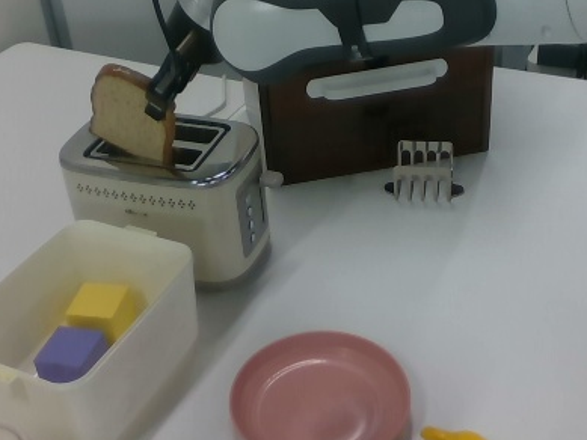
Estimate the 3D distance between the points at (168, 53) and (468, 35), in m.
0.40
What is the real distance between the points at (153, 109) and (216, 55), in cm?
13.3
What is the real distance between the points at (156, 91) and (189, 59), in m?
0.05
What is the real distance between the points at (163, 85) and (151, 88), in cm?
1.3
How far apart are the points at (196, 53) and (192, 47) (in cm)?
0.8
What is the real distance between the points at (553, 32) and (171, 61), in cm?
42.5
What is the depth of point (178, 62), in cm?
97.3
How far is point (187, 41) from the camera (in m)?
0.95
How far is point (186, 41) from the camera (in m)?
0.95
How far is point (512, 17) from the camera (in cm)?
69.5
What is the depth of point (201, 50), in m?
0.96
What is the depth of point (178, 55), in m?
0.97
